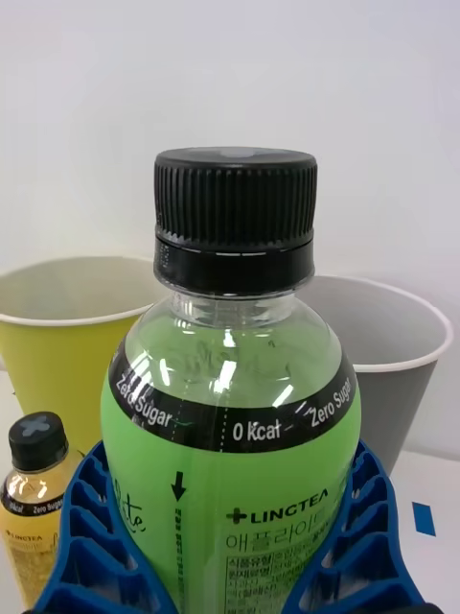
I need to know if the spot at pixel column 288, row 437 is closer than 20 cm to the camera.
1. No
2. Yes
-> 2
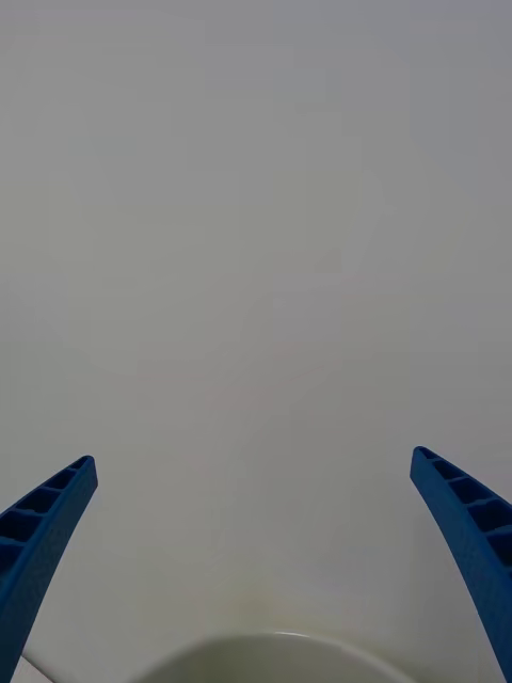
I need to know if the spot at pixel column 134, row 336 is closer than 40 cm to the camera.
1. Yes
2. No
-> 1
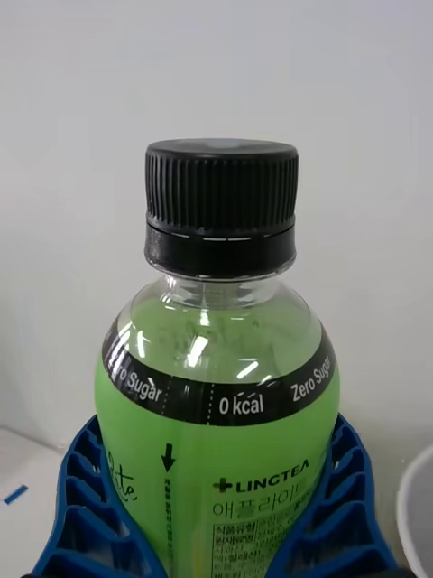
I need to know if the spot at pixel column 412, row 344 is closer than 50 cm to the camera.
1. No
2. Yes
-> 2
